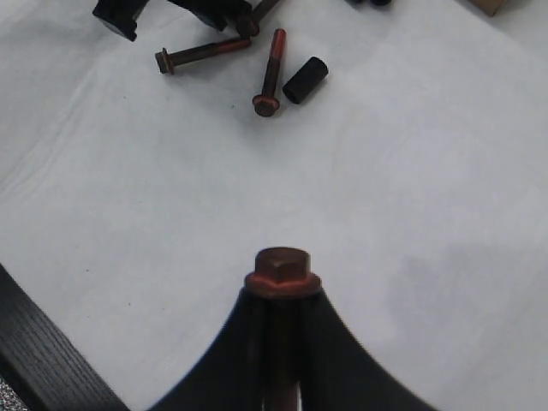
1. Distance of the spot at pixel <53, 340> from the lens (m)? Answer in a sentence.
Its depth is about 0.25 m.
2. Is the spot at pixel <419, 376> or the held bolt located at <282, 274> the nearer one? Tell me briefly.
The held bolt located at <282, 274>, I think.
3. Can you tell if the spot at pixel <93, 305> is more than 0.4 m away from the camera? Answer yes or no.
no
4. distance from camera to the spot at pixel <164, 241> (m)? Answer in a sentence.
The spot at pixel <164, 241> sits about 0.27 m away.
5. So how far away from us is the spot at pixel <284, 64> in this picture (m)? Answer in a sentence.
It's about 0.29 m away.
